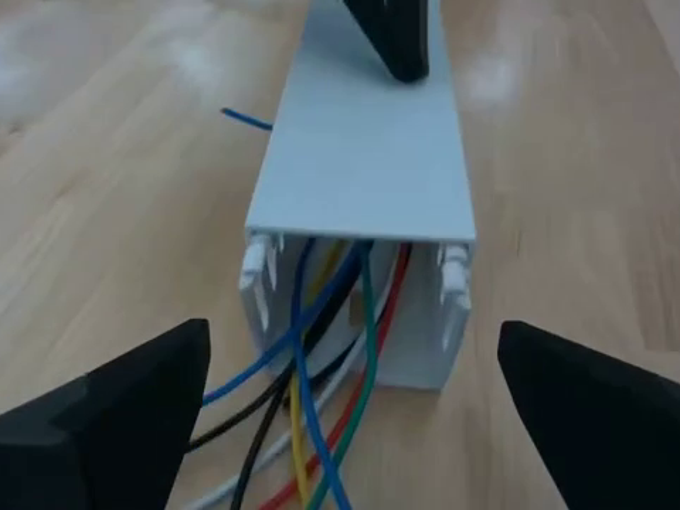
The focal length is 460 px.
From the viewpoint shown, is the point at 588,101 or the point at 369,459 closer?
the point at 369,459

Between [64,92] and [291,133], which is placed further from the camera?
[64,92]

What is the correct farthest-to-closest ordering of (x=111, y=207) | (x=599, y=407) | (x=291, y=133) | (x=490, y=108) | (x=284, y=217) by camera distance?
(x=490, y=108)
(x=111, y=207)
(x=291, y=133)
(x=284, y=217)
(x=599, y=407)

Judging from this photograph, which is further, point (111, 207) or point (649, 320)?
point (111, 207)

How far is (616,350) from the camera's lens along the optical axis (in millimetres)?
135

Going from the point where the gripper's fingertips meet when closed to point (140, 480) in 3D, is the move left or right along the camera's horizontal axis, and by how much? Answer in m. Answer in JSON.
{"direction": "left", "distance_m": 0.038}

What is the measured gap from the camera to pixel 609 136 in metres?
0.20

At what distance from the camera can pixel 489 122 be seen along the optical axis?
0.693 feet

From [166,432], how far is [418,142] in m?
0.09

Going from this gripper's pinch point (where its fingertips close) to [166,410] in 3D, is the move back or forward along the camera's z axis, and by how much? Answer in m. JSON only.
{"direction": "back", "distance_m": 0.029}

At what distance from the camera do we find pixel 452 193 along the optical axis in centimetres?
10.6

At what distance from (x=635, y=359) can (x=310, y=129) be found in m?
0.11

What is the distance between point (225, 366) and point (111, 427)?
2.79 inches

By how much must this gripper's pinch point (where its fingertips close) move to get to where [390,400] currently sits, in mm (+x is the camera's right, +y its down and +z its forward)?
(9, 20, 17)

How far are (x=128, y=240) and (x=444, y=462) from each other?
0.431 feet

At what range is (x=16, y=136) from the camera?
215 millimetres

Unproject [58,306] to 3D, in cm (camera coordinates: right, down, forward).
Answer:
(-9.5, 1.7, 14.9)

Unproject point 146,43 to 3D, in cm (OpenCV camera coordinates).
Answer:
(-12.0, -13.1, 27.7)

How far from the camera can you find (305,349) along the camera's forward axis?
0.436 feet

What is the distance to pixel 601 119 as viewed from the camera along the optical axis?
21.0 cm

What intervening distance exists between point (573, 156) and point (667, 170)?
0.04 m

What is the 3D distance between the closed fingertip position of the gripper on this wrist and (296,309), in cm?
3.4

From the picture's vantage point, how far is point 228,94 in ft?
0.77

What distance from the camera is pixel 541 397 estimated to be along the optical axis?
93 millimetres

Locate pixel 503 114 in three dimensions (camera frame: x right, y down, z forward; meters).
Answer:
(0.075, -0.065, 0.215)

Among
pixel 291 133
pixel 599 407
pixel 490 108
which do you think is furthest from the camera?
pixel 490 108
